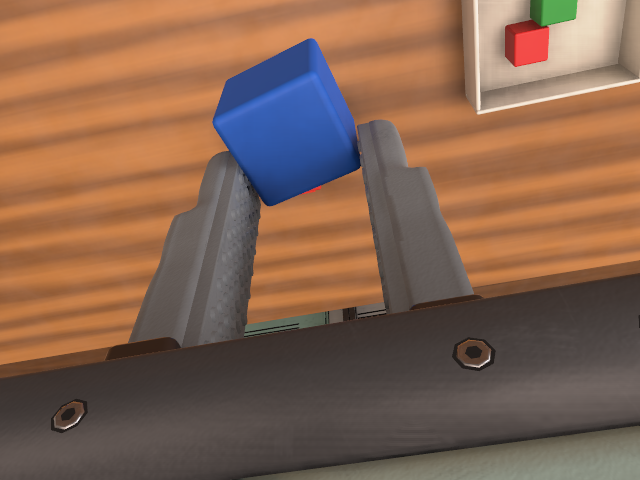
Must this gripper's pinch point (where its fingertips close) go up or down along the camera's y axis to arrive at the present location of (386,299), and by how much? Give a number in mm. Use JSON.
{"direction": "down", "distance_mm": 32}

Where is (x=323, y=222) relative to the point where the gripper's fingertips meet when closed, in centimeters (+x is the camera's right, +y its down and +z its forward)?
(0.8, 0.1, 46.0)

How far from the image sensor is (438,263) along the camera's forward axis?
0.091 meters

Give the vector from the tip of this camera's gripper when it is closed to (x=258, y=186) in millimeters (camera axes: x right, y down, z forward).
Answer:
(-13, 7, -10)

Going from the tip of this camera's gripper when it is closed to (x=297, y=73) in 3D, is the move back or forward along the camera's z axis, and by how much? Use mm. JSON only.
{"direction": "back", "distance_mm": 25}

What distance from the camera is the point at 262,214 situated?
0.602m

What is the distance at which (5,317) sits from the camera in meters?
0.698

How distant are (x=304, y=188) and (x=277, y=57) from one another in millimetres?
38

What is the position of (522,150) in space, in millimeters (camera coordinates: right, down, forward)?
(219, -97, 557)

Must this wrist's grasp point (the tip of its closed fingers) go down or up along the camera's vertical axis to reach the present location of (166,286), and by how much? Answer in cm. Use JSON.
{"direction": "down", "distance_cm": 3.1}

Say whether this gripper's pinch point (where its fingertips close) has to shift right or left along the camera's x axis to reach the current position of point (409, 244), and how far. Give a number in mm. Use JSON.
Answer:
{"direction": "right", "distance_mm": 21}

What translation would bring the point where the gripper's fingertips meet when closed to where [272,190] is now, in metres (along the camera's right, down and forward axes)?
(-0.009, 0.008, -0.009)

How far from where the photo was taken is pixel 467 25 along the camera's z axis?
0.456 m

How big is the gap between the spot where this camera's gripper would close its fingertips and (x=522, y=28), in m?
0.392

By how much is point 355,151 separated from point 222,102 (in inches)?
1.48

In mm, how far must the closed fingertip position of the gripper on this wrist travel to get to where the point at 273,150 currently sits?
19

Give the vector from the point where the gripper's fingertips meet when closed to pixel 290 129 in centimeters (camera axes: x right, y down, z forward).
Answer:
(-0.4, -0.6, -2.0)

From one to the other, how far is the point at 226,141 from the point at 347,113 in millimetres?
38

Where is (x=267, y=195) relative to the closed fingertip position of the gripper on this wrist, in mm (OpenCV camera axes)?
(-11, 9, -8)

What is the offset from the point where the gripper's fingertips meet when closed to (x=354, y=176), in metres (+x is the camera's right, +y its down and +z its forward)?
(0.042, -0.049, 0.422)
